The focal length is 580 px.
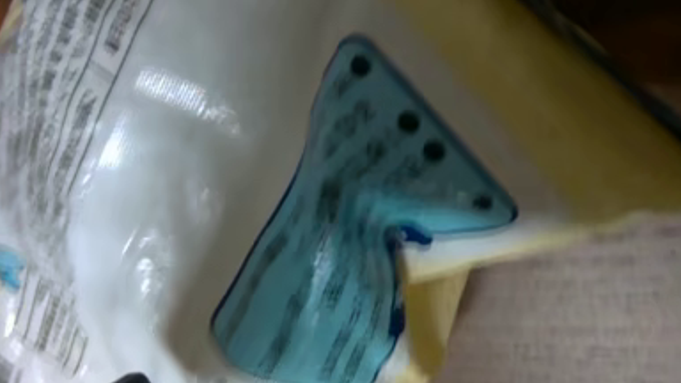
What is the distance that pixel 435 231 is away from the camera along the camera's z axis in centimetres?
7.8

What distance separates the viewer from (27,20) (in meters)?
0.094

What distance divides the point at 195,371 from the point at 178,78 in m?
0.054

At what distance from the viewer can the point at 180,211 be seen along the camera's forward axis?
9.3 centimetres

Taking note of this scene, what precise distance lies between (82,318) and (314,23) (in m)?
0.087

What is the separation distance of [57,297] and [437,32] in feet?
0.355

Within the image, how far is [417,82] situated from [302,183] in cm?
2.3

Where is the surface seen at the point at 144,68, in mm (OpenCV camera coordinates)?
(-28, -18, 87)

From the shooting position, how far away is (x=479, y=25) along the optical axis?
0.067 meters

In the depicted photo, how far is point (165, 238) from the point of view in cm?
9.7

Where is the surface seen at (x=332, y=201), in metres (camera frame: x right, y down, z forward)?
(-0.001, 0.001, 0.079)

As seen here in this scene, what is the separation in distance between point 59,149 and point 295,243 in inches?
1.70

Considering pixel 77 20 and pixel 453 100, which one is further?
pixel 77 20

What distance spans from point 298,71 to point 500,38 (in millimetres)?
26

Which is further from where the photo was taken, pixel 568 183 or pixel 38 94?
pixel 38 94

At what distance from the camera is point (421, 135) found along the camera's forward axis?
0.226 ft

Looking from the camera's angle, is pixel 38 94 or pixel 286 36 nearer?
pixel 286 36

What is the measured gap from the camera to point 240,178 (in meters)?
0.086

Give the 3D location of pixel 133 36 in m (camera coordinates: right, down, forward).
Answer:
(-0.029, -0.022, 0.086)

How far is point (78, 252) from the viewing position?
0.353ft

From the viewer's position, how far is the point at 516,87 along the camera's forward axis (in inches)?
2.61
